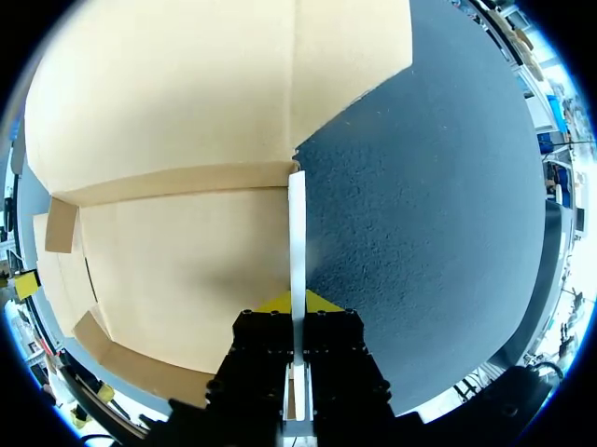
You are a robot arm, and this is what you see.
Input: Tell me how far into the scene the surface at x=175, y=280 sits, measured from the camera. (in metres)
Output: 0.10 m
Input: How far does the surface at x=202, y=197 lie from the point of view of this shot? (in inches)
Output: 4 in
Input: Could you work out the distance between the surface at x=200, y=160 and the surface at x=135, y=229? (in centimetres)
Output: 7 cm
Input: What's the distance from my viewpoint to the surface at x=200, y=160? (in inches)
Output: 4 in
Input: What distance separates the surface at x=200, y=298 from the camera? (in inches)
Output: 4 in
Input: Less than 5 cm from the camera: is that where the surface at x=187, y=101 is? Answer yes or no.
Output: No
